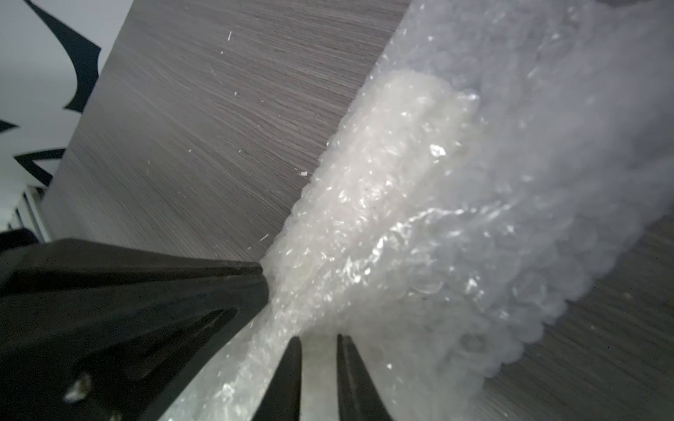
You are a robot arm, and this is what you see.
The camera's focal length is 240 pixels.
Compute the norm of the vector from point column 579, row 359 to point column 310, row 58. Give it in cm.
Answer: Roughly 23.6 cm
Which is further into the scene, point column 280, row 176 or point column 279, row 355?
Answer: Point column 280, row 176
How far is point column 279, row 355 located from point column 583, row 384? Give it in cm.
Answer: Roughly 13.9 cm
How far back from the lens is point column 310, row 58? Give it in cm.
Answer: Roughly 19.4 cm
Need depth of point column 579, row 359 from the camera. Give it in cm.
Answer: Roughly 10.5 cm
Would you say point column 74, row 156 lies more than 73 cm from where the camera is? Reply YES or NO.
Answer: NO
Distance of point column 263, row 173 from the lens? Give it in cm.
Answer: Roughly 19.7 cm
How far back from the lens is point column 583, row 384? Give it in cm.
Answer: Roughly 10.4 cm
